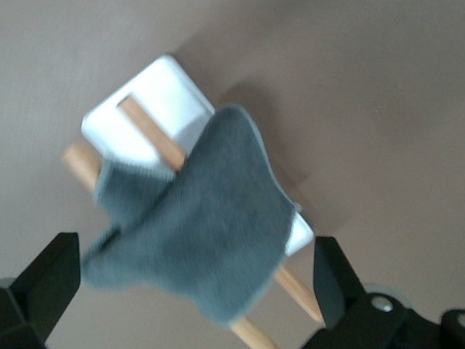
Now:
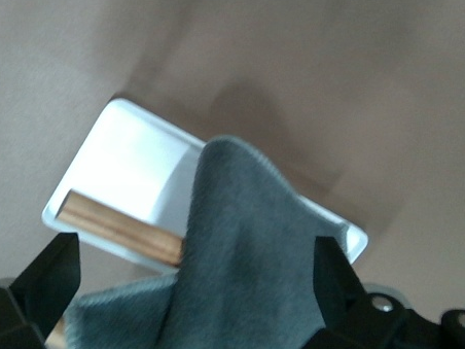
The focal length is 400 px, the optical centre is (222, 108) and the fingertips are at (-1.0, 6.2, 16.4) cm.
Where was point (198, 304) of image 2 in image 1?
[186, 194]
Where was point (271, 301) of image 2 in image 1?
[230, 218]
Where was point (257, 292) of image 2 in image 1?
[225, 208]
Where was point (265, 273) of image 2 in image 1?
[234, 200]
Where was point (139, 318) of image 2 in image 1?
[147, 188]
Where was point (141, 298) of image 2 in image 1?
[150, 178]
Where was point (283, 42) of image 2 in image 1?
[297, 60]
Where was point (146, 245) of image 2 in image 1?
[164, 147]
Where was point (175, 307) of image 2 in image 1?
[169, 192]
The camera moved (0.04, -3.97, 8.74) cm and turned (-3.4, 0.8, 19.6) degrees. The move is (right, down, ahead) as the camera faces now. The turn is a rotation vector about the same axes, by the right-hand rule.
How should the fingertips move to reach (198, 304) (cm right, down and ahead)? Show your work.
In image 1: (186, 194)
Lens distortion: small
With the camera's turn undone = (186, 194) rotated by (3.4, -0.8, -19.6) degrees = (208, 178)
Parallax in y = 178 - 304 = -126 px
Pixels from centre = 178 - 108 = 70 px
Depth = (focal length * move down - pixels from centre * move ahead) / parallax = (400 * (-3.97) - 70 * 8.74) / (-126) = (-1588 - 611.8) / (-126) = -2199.8 / (-126) = 17.5 cm
Right of the camera = (x - centre x) * depth / focal length = (198 - 222) * 17.5 / 400 = -1.1 cm
Down from the camera = (y - centre y) * depth / focal length = (304 - 108) * 17.5 / 400 = 8.6 cm
From the fingertips = (right, down, depth) - fingertips = (-1.1, 8.6, 17.5) - (-1.0, 6.2, 16.4) = (-0.1, 2.4, 1.1) cm
Between the fingers? no
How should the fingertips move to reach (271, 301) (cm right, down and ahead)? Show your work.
In image 1: (230, 218)
Lens distortion: small
With the camera's turn undone = (230, 218) rotated by (3.4, -0.8, -19.6) degrees = (256, 185)
Parallax in y = 185 - 301 = -116 px
Pixels from centre = 185 - 108 = 77 px
Depth = (focal length * move down - pixels from centre * move ahead) / parallax = (400 * (-3.97) - 77 * 8.74) / (-116) = (-1588 - 672.98) / (-116) = -2260.98 / (-116) = 19.5 cm
Right of the camera = (x - centre x) * depth / focal length = (271 - 222) * 19.5 / 400 = 2.4 cm
Down from the camera = (y - centre y) * depth / focal length = (301 - 108) * 19.5 / 400 = 9.4 cm
From the fingertips = (right, down, depth) - fingertips = (2.4, 9.4, 19.5) - (-1.0, 6.2, 16.4) = (3.4, 3.2, 3.1) cm
Between the fingers? no
